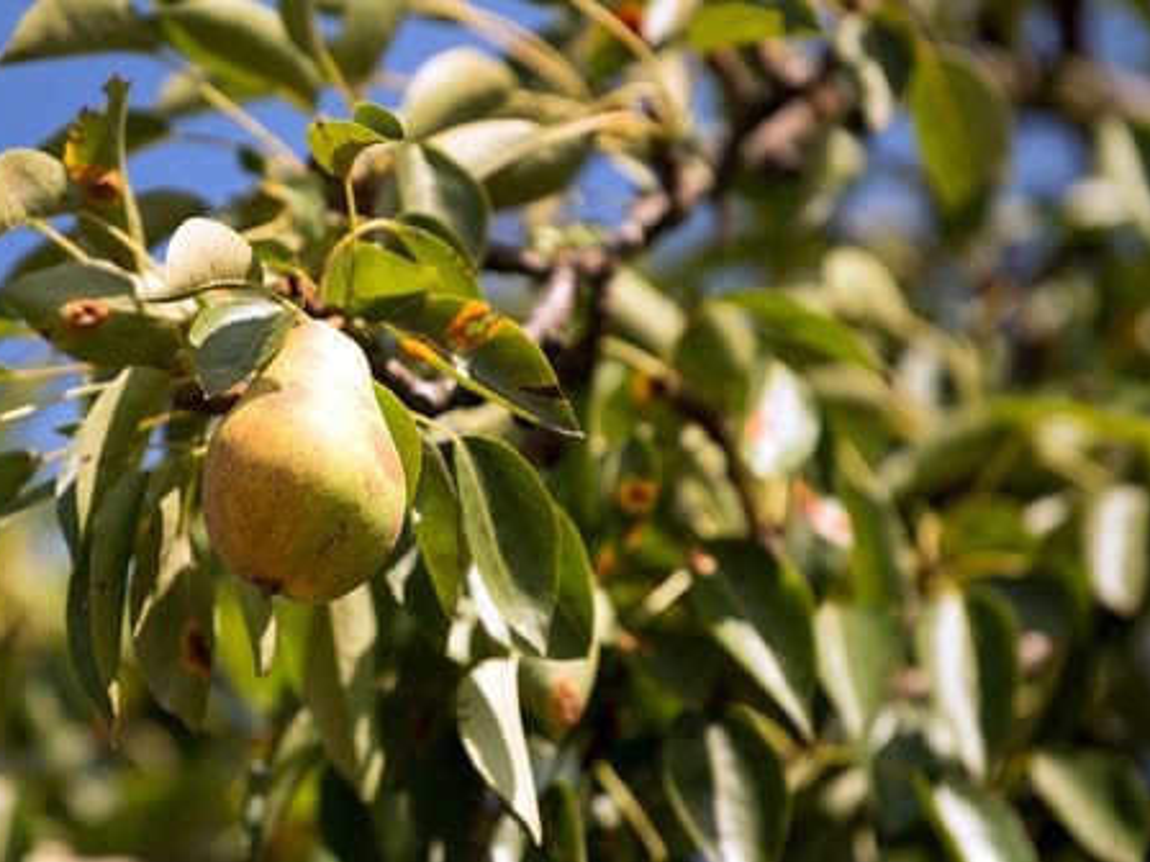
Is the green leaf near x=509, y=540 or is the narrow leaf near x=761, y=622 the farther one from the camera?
narrow leaf
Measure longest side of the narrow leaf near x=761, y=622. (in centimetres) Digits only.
7.6
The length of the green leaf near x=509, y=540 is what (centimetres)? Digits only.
6.7
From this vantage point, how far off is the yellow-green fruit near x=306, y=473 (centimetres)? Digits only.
80.2
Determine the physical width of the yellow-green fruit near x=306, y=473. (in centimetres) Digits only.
5.6
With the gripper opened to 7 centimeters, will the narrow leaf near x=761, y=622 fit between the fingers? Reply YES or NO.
YES.
